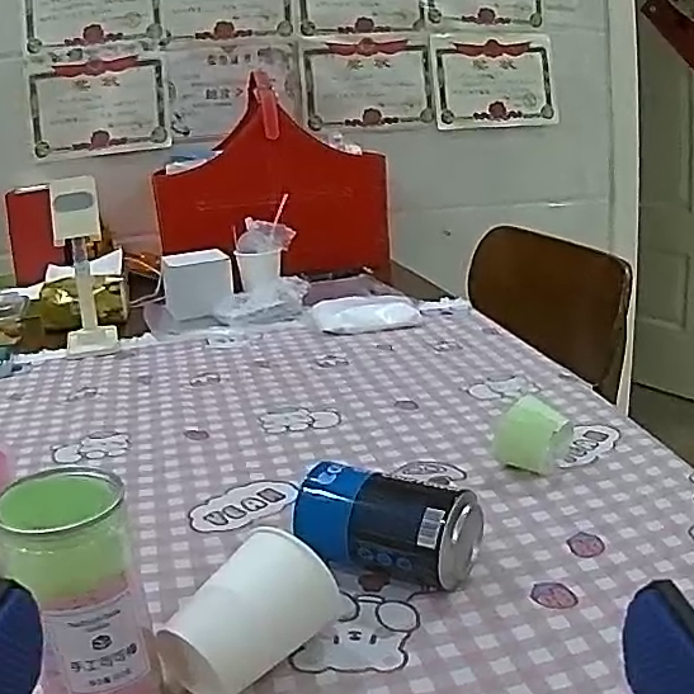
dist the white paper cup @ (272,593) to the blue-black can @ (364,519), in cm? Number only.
10
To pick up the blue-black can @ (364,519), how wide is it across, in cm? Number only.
6
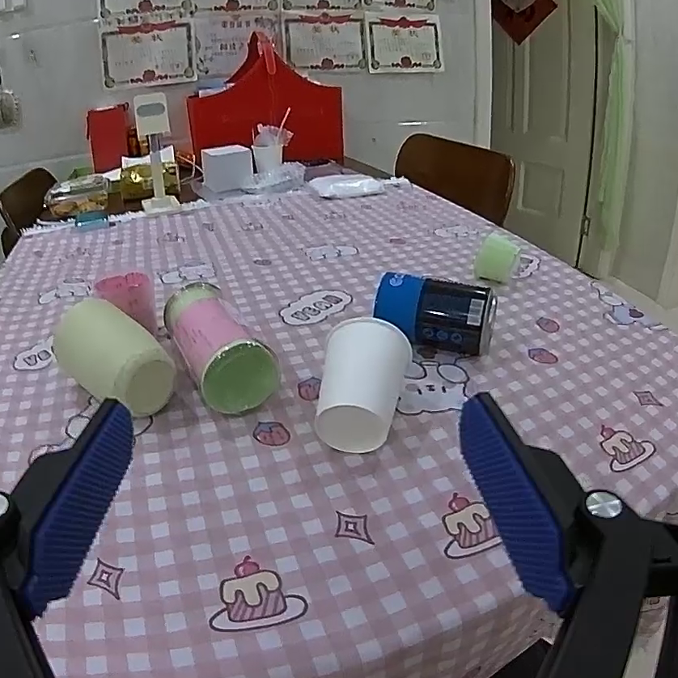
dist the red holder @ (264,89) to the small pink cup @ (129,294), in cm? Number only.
91
